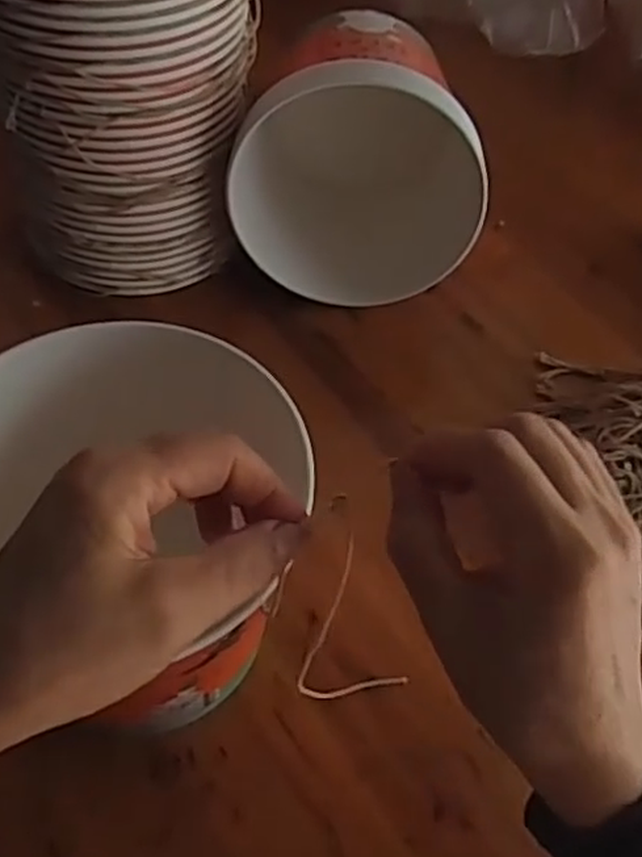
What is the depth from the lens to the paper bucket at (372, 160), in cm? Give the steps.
Edge pixels: (355, 11), (355, 307)
True size across the line of sight ≈ 20.7 cm
Size in pixels = 307 - 11 = 296 px
Focal length ≈ 800 px
Depth = focal length × true size / size in pixels = 800 × 20.7 / 296 = 55.9 cm
